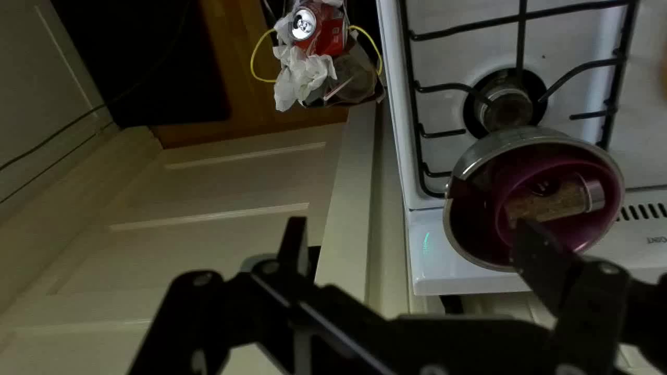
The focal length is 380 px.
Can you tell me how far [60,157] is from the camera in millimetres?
1307

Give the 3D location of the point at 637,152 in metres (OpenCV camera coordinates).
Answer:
(0.387, -0.047, 0.492)

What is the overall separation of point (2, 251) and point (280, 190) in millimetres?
748

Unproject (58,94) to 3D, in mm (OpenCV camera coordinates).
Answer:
(-968, -331, 1335)

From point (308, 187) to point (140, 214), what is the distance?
0.56 m

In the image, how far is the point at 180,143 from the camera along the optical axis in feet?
5.62

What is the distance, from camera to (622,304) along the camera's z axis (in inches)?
3.64

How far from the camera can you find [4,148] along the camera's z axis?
1.13 metres

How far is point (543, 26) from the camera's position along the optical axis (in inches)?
17.20

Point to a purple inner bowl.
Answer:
(589, 228)

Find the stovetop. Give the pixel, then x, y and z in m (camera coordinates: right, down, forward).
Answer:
(458, 58), at (0.150, -0.161, 0.467)

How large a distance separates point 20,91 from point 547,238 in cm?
153.7

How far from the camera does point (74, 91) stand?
1.40 metres

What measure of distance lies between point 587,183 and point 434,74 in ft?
0.69

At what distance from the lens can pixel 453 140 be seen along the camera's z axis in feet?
1.70

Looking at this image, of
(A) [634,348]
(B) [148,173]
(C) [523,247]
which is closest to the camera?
(C) [523,247]

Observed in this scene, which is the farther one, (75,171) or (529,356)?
(75,171)

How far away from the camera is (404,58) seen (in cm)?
46.1

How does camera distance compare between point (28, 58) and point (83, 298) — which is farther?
point (28, 58)
